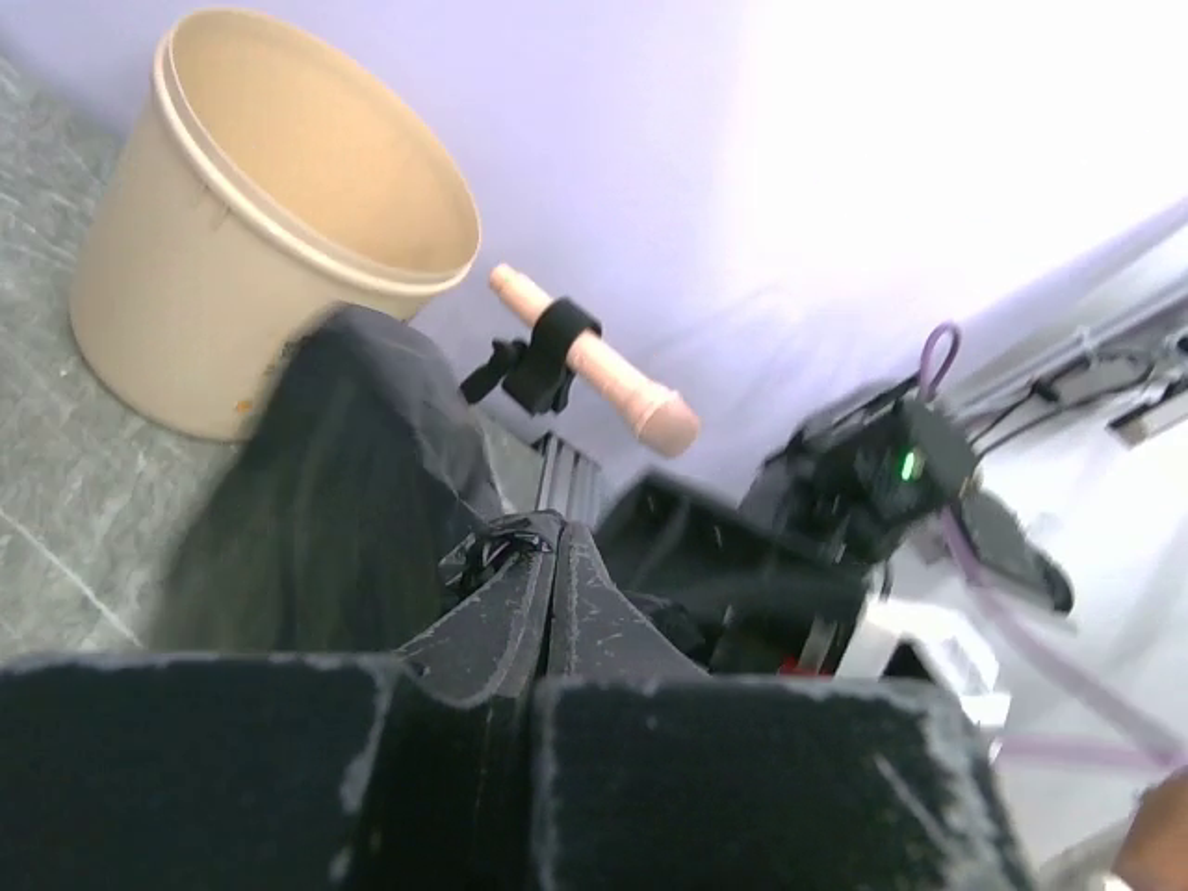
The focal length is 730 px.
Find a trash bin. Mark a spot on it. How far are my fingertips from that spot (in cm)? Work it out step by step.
Where the fingertips would meet: pixel (562, 536), depth: about 14.9 cm
Trash bin: pixel (257, 125), depth: about 56.0 cm
Ahead = object depth - fingertip depth = 56.0 - 14.9 = 41.1 cm
Right of the fingertips: about -25.4 cm
Down from the fingertips: about -27.1 cm
Straight-line distance = sqrt(ahead^2 + right^2 + down^2) = sqrt(41.1^2 + (-25.4)^2 + (-27.1)^2) = 55.4 cm
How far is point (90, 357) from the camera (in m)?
0.532
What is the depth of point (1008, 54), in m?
0.621
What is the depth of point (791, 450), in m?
0.421
